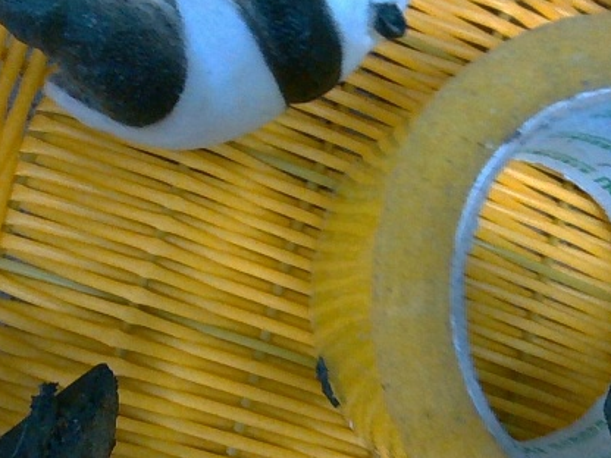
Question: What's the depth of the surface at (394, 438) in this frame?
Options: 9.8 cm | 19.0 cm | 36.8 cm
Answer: 9.8 cm

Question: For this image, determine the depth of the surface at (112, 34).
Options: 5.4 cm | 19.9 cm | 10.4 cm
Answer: 10.4 cm

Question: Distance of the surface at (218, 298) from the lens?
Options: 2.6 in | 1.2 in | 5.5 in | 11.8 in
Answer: 5.5 in

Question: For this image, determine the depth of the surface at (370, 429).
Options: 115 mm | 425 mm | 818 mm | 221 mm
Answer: 115 mm

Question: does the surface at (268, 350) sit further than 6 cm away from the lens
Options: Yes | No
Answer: Yes

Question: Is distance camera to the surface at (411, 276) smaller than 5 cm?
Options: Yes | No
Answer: No

